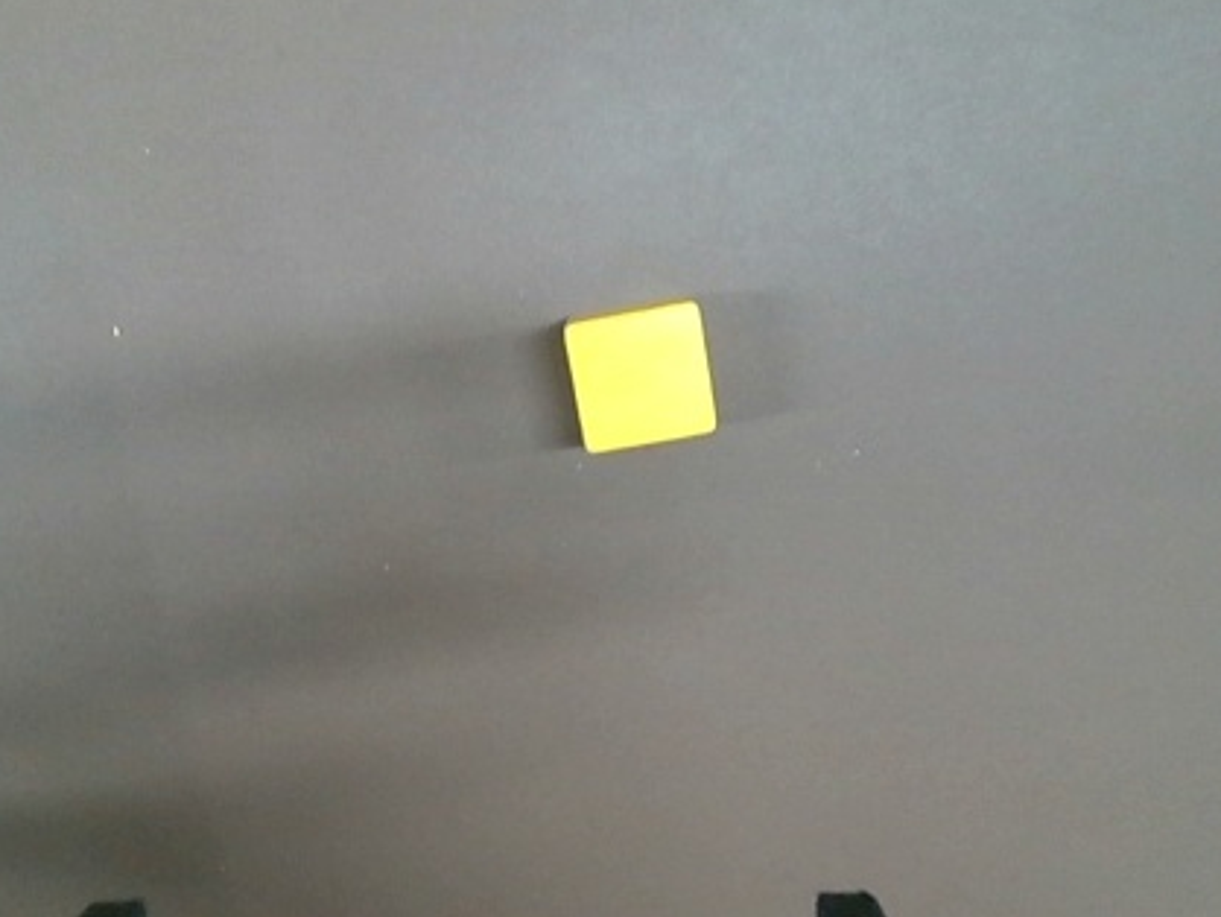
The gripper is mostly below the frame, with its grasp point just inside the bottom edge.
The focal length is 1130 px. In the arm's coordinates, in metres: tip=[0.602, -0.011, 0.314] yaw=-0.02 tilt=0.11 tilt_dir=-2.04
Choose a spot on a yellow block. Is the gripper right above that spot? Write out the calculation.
Yellow block: at (641, 360)
Going straight down, the gripper lands at: (563, 479)
Error right in the picture ≈ 0.031 m
Error up in the picture ≈ 0.055 m
Picture right, in the arm's axes = (cos(yaw), sin(yaw)) = (cos(-0.02), sin(-0.02)) = (1.000, -0.020)
Picture up, in the arm's axes = (-sin(yaw), cos(yaw)) = (0.020, 1.000)
Move = error right · picture right + error up · picture up = 0.031 · (1.000, -0.020) + 0.055 · (0.020, 1.000) = (0.032, 0.054) m
Target = tip + move = (0.602, -0.011) + (0.032, 0.054) = (0.634, 0.043) m
Distance to move = √(0.032² + 0.054²) = 0.063 m
Lined up (within 0.02 m)? 0.063 ≥ 0.02, so no
